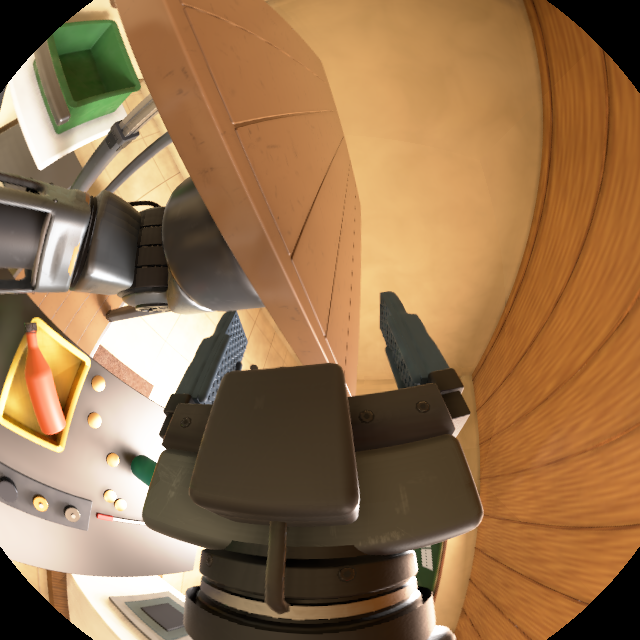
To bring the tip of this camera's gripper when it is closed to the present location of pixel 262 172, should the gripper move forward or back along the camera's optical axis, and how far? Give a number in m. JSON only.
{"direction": "back", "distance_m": 0.041}

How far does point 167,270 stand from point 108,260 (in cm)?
6.8

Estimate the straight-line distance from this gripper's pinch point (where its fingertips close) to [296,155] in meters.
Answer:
0.145

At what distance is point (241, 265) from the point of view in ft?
0.482

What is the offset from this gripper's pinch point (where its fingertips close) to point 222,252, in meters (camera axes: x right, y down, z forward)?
(-0.058, -0.044, -0.014)

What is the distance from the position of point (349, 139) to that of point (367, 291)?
4.423ft

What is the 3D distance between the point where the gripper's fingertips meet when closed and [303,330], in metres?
0.038

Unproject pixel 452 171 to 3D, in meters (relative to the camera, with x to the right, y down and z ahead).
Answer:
(0.873, -0.978, 1.169)

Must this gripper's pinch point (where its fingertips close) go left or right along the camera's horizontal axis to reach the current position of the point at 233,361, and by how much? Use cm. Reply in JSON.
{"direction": "left", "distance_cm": 4.6}

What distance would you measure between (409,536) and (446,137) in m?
1.704

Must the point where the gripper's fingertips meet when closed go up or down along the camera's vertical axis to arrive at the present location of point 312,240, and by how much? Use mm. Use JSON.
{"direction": "up", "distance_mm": 69}

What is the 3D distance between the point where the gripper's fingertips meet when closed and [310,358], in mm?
81

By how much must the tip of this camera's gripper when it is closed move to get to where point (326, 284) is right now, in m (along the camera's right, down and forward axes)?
(0.014, -0.035, 0.078)

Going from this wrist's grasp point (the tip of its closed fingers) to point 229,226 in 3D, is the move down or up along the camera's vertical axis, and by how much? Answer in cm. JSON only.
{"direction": "up", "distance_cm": 5.4}

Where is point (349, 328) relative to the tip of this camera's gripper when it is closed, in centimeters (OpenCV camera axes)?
(5.1, 1.4, 18.8)

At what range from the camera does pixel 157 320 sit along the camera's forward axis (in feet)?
4.338

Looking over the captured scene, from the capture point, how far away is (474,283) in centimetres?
183.7

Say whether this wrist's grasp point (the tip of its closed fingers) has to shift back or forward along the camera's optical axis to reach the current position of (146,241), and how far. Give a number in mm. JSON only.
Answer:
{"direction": "forward", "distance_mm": 36}

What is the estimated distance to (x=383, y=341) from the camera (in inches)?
108.30

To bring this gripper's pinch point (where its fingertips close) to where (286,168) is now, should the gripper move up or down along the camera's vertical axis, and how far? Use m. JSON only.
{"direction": "up", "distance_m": 0.113}
